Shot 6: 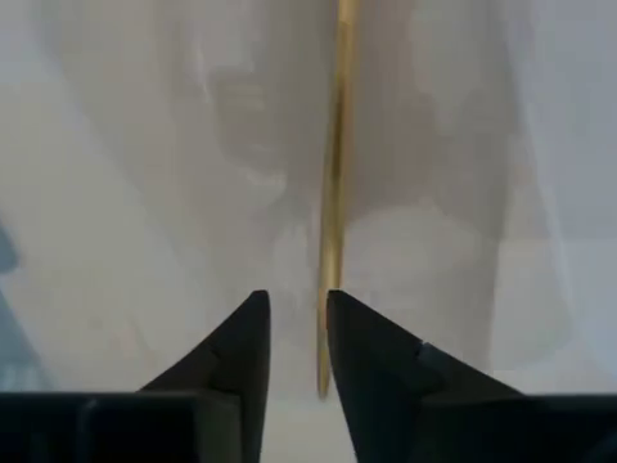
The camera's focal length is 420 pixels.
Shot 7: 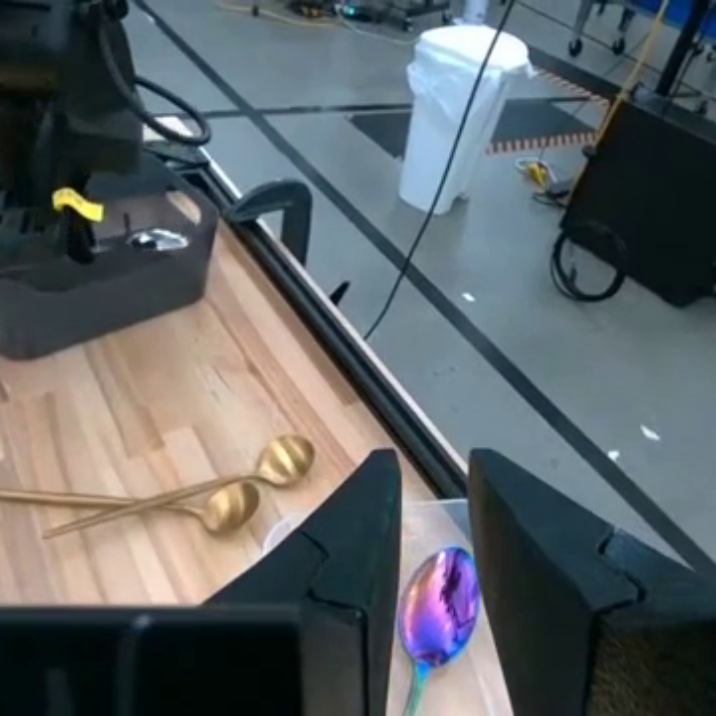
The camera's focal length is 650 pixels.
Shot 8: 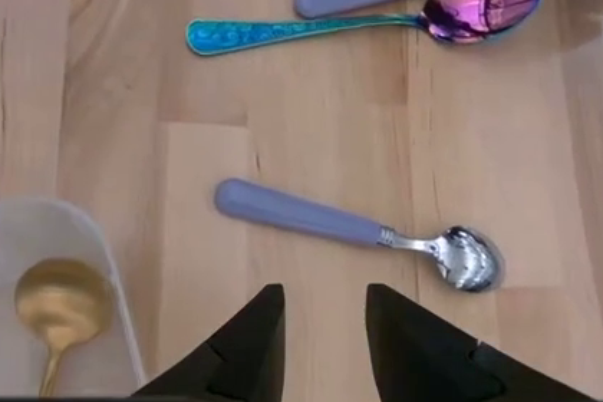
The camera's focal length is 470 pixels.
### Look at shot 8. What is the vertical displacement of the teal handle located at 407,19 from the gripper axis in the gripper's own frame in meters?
Jog 0.071 meters up.

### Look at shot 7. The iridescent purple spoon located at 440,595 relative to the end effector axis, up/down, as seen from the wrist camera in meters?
Offset is 0.194 meters down.

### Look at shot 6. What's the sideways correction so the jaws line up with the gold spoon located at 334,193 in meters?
Should be 0.011 meters to the right.

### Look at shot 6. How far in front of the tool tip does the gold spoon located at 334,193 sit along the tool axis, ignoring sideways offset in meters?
Roughly 0.025 meters.

